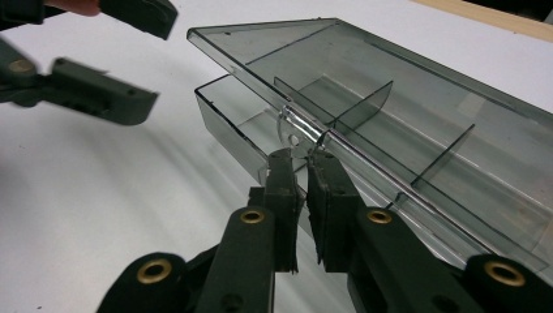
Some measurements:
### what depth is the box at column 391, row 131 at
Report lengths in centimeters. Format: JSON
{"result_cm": 20.3}

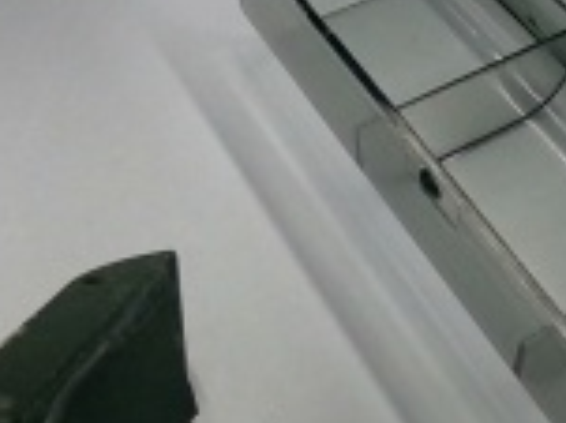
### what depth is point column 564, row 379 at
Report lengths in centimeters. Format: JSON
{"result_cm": 12.7}

